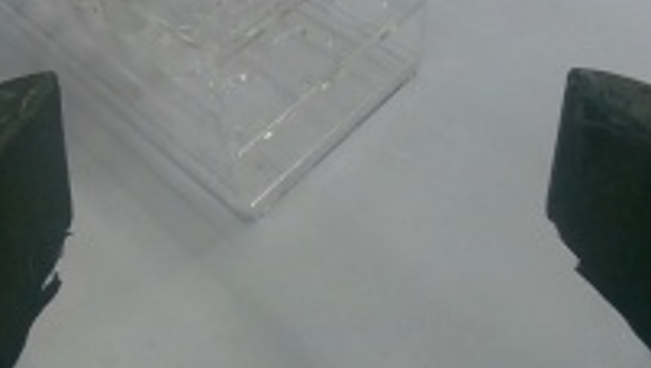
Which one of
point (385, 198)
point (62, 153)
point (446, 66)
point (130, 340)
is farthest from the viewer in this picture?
point (446, 66)

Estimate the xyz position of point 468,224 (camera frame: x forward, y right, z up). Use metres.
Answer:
(0.207, 0.040, -0.011)

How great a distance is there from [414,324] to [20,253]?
0.127 m

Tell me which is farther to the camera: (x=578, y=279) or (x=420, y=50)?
(x=420, y=50)

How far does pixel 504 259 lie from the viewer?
0.201 m

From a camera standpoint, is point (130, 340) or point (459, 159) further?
point (459, 159)

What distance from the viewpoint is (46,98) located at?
0.091 m

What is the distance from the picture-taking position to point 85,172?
0.219m

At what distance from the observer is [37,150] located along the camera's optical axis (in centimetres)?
8.8

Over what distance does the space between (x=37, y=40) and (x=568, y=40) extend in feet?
0.625

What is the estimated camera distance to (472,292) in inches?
7.70

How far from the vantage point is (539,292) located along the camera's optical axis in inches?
7.69

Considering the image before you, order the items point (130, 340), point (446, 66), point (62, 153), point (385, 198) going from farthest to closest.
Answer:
1. point (446, 66)
2. point (385, 198)
3. point (130, 340)
4. point (62, 153)

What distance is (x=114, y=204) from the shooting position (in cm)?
21.2

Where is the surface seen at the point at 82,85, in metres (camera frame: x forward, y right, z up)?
(0.238, -0.086, 0.035)

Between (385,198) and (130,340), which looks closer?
(130,340)

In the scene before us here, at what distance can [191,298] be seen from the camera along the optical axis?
0.195 metres

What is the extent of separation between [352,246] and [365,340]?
2.7 centimetres

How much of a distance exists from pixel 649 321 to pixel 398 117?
14.5 cm

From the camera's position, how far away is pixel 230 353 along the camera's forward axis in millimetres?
187

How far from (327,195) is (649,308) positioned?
131 mm

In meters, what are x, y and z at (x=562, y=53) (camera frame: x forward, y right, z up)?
(0.241, 0.079, 0.044)
